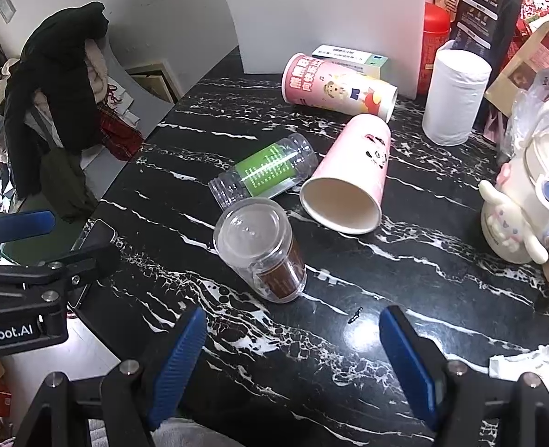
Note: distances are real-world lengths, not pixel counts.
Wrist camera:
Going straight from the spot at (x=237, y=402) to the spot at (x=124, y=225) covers 31.7 centimetres.
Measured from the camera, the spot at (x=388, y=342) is 10.3 centimetres away.
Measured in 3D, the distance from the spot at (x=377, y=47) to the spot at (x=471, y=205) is 28.1 centimetres.
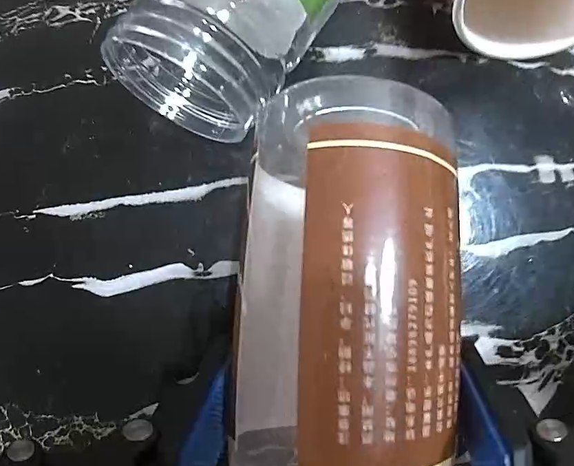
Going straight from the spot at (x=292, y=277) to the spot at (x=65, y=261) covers 10.3 centimetres.
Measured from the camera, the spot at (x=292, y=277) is 9.0 centimetres away.
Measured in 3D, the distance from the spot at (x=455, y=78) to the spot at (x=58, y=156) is 16.9 centimetres.
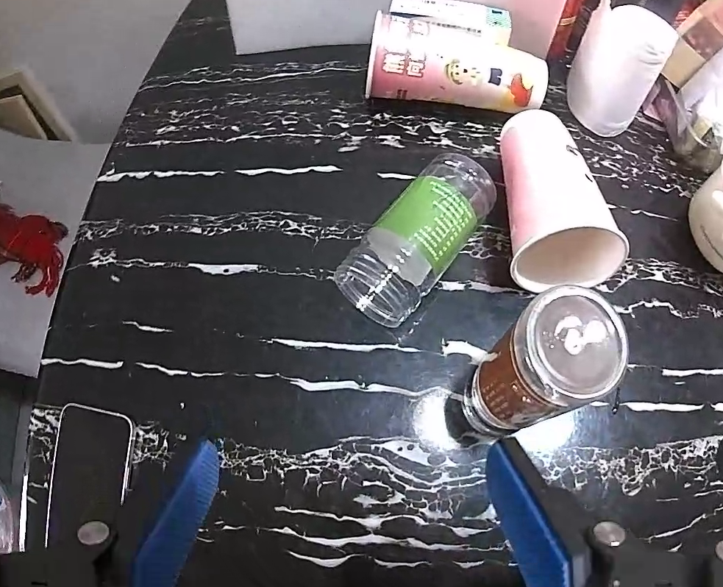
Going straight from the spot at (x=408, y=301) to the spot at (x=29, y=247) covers 75.7 centimetres.
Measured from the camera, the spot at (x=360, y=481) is 28.6 centimetres away.
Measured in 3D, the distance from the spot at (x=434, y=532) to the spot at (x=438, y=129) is 34.5 centimetres.
